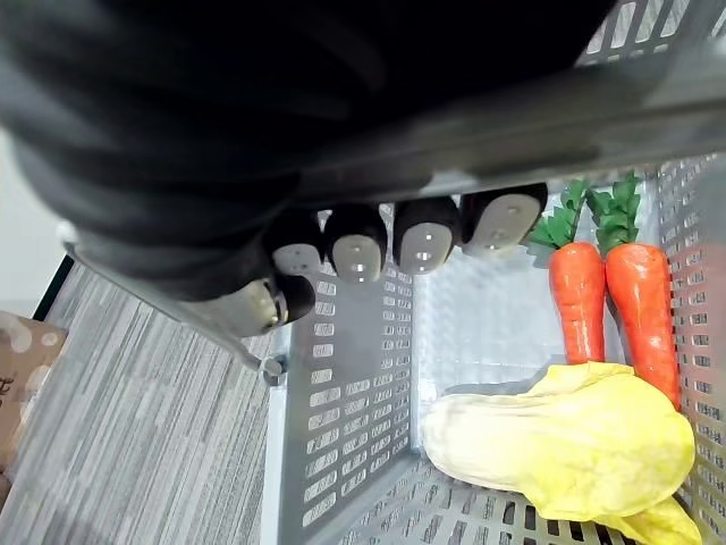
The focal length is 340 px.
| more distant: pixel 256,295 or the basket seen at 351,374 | The basket seen at 351,374. |
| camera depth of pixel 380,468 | 27.1 cm. |
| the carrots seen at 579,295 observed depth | 28.5 cm. |
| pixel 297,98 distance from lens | 5.4 cm. |
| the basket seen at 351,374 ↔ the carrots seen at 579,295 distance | 20.2 cm. |
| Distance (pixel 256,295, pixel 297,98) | 5.3 cm. |
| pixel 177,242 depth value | 6.4 cm. |
